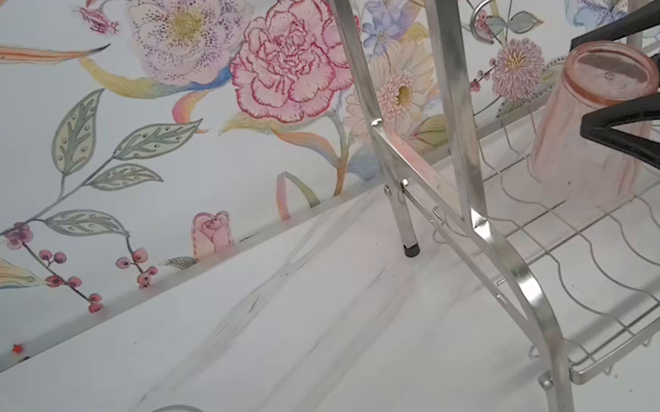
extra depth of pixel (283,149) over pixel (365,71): 21.6cm
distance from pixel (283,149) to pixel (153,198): 14.9cm
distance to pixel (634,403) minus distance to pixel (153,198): -26.4cm
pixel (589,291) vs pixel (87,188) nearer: Pixel (589,291)
